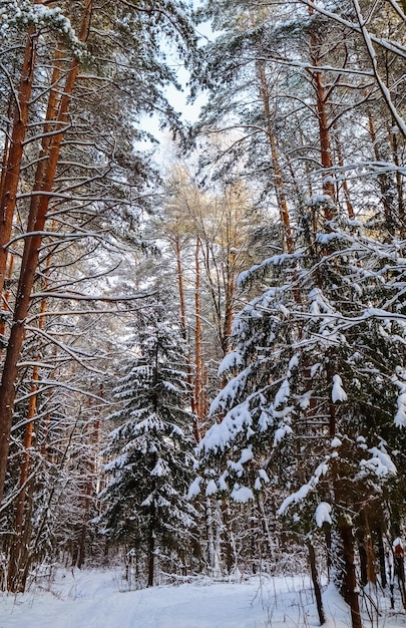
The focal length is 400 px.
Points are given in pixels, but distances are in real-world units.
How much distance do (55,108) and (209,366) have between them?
467 inches

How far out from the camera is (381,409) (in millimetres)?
3379

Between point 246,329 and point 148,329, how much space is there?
7.60 m

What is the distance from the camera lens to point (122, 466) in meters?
10.1

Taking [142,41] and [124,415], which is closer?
[142,41]

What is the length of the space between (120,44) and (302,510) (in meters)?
6.11

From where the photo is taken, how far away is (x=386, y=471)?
302 centimetres

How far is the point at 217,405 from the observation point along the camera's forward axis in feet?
14.1

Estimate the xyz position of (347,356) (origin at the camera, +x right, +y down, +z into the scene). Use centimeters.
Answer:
(128, 38, 356)

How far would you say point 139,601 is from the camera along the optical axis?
22.5 ft

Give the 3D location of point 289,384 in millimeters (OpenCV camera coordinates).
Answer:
(795, 652, 3693)

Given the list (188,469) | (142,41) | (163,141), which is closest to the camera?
(142,41)

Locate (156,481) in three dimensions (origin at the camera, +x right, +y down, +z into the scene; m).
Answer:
(-1.17, 4.23, 10.14)

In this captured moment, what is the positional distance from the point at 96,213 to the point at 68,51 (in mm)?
1781

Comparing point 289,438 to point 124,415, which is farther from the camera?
point 124,415

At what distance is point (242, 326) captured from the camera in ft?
13.9

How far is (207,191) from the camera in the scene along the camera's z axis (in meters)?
8.41

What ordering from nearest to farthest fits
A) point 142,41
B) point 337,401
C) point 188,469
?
point 337,401 < point 142,41 < point 188,469

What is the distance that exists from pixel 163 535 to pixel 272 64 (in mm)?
10538

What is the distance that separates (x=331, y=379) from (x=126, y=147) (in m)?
4.73

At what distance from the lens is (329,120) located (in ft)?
24.2

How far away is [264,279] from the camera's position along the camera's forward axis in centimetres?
440
